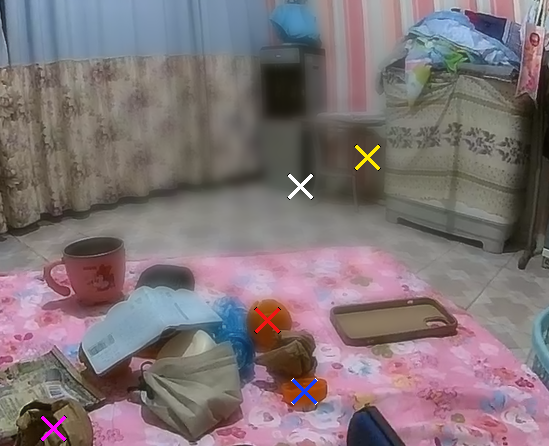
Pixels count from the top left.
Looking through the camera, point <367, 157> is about 2.89 metres away.
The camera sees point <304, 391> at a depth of 0.37 metres.
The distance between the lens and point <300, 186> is 3.14 metres.
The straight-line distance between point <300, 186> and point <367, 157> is 0.52 metres.
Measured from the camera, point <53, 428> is 0.28 metres away.
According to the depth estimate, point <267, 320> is 0.45 metres from the camera.
